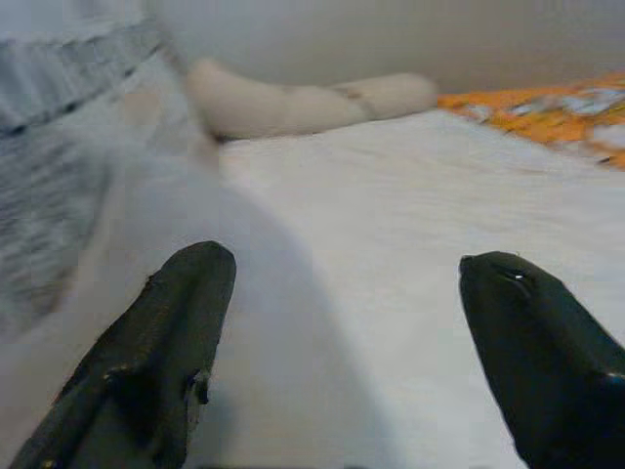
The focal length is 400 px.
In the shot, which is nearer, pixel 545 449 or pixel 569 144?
pixel 545 449

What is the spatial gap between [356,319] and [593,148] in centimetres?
71.9

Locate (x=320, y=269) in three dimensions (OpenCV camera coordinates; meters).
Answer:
(0.009, 0.047, 0.547)

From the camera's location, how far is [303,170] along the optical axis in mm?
854

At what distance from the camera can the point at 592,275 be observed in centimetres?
50.1

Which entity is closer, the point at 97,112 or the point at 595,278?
the point at 97,112

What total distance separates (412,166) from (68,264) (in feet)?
2.315

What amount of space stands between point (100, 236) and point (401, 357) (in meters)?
0.296

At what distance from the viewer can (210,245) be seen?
3.86 inches

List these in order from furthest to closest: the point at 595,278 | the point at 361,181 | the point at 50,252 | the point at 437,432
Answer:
1. the point at 361,181
2. the point at 595,278
3. the point at 437,432
4. the point at 50,252

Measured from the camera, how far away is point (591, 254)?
0.539 m

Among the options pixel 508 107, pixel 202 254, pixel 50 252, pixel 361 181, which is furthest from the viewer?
pixel 508 107

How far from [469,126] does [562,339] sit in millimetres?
1056

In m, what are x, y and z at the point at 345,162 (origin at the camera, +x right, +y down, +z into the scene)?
(0.067, -0.156, 0.872)

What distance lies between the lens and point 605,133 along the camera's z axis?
2.953 feet

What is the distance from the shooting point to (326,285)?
51.4 cm

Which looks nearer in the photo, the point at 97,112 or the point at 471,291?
the point at 471,291

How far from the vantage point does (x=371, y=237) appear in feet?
1.997

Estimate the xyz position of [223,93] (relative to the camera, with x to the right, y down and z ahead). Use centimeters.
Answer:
(-21.6, -33.6, 95.5)

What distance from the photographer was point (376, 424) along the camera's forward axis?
34.7 centimetres

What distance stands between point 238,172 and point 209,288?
0.798 m

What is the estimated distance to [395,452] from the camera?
0.325 m

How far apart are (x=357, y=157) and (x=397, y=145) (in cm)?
11.6
